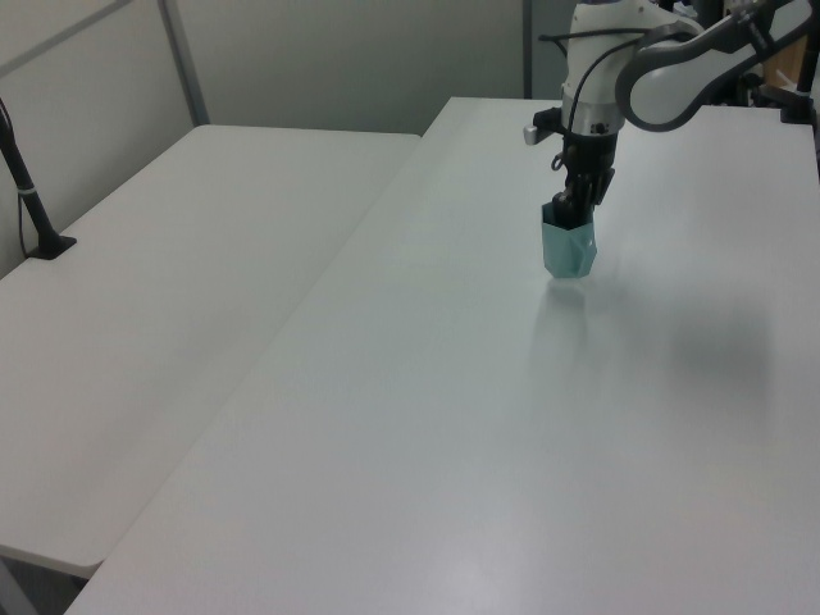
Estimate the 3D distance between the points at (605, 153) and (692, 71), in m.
0.214
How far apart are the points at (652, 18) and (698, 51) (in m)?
0.117
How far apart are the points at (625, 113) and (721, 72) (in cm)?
11.8
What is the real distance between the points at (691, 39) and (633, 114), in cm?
12.1
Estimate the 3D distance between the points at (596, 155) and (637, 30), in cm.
17.7
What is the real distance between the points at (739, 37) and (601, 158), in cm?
26.7
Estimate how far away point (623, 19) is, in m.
0.970
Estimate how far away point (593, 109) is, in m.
1.043
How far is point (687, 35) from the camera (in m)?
0.958
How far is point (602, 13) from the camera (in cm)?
96.7
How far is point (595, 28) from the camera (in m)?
0.979
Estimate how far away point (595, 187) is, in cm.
116.6
